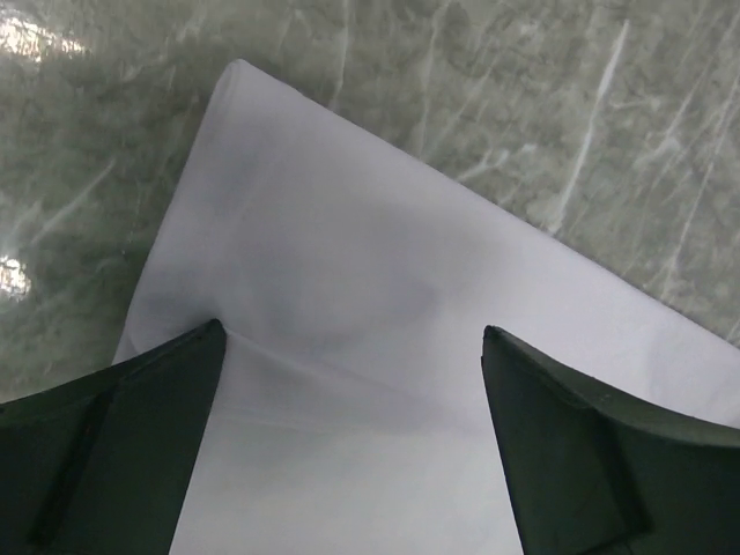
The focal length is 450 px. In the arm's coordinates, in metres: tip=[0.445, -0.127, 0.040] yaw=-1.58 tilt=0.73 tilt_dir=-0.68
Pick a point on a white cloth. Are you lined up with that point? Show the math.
White cloth: at (355, 272)
Spot straight below the gripper: (323, 310)
Error right in the image ≈ 0.013 m
Error up in the image ≈ 0.013 m
Image right, in the arm's axes = (cos(yaw), sin(yaw)) = (cos(-1.58), sin(-1.58)) = (-0.009, -1.000)
Image up, in the arm's axes = (-sin(yaw), cos(yaw)) = (1.000, -0.009)
Move = error right · image right + error up · image up = 0.013 · (-0.009, -1.000) + 0.013 · (1.000, -0.009) = (0.013, -0.013) m
New position = tip + move = (0.445, -0.127) + (0.013, -0.013) = (0.458, -0.140) m
Length of the move = √(0.013² + (-0.013)²) = 0.018 m
Lined up (within 0.02 m)? 0.018 < 0.02, so yes
